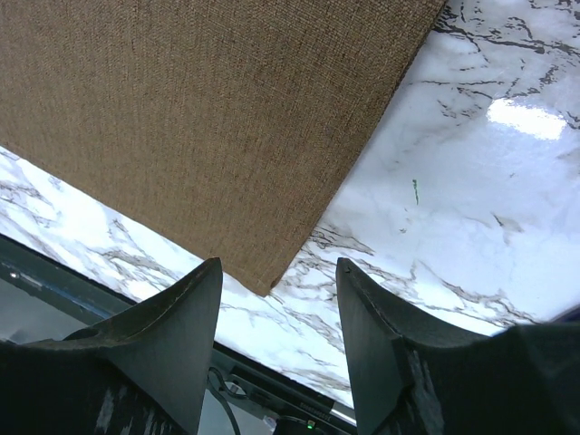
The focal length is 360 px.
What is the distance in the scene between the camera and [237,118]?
0.170 metres

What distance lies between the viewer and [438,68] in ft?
0.413

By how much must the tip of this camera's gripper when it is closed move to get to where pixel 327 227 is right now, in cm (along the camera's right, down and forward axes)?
(2.5, -1.5, 4.8)

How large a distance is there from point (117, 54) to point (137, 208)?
113mm

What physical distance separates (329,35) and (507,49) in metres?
0.060

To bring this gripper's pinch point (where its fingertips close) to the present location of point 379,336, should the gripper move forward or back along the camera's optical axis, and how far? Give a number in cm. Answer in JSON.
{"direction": "back", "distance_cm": 7.1}

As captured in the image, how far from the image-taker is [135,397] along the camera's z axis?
6.9 centimetres

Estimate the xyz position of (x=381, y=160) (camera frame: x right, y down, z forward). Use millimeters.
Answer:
(39, -26, 158)

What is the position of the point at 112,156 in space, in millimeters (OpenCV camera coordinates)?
(-115, -40, 226)

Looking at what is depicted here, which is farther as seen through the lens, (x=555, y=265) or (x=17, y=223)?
(x=17, y=223)

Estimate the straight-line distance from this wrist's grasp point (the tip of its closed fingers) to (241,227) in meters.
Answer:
0.080

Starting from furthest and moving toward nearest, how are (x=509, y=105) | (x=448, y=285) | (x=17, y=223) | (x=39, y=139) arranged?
1. (x=17, y=223)
2. (x=39, y=139)
3. (x=448, y=285)
4. (x=509, y=105)

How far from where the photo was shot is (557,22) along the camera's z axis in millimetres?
106

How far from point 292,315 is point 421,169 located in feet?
0.528

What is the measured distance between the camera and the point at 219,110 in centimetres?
17.1

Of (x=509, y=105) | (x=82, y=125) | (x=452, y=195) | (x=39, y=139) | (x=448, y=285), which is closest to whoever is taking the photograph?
(x=509, y=105)

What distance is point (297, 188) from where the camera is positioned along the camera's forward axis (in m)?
0.184

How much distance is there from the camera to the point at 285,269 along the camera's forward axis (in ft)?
0.775

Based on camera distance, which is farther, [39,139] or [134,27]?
[39,139]

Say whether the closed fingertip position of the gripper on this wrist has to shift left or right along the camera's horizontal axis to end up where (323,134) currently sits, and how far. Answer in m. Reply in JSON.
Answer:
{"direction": "right", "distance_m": 0.020}

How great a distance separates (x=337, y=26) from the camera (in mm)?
126

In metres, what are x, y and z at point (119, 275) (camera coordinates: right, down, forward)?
(-0.170, 0.055, 0.348)

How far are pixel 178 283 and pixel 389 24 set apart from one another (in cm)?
11.1

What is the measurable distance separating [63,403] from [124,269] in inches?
12.12

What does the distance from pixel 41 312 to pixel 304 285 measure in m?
0.511

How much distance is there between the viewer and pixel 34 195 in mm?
309
